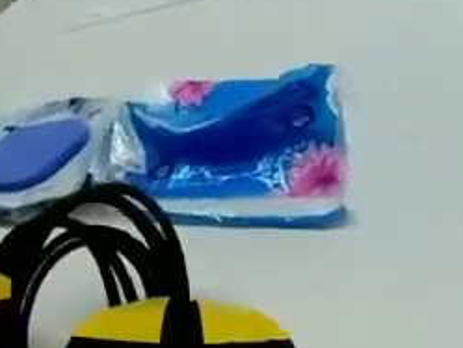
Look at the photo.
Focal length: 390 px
Width of the blue packet located at (231, 153) please.
Around 132 mm

